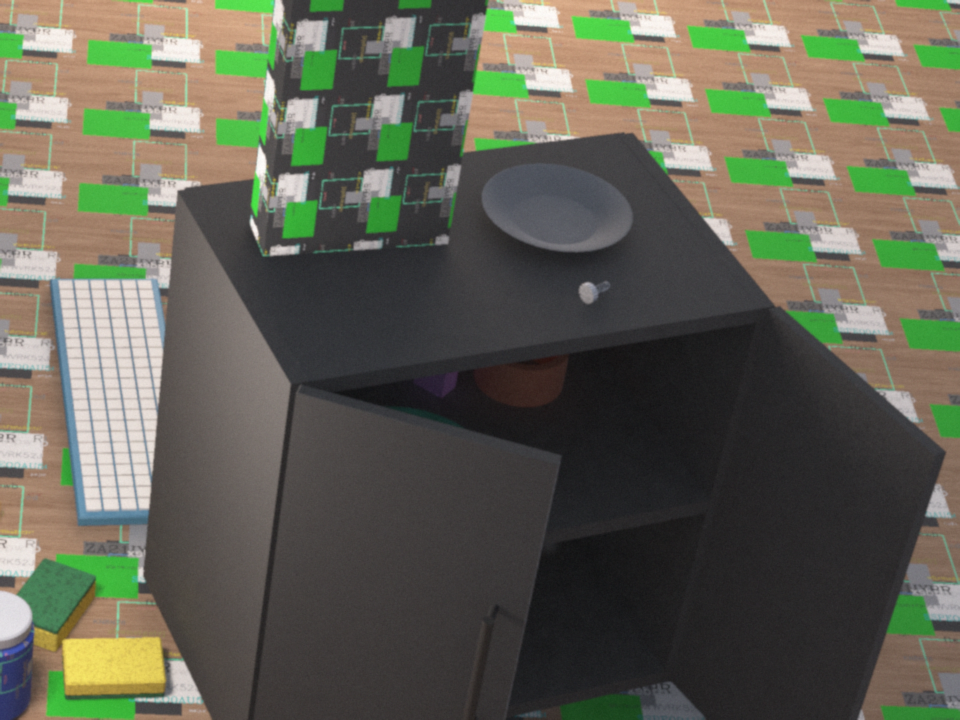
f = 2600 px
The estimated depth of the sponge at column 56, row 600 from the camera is 8.8 ft.
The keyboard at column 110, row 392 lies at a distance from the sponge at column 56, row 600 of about 1.2 ft.
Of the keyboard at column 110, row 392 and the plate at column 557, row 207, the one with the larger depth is the keyboard.
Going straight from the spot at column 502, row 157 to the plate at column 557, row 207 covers 0.3 ft.
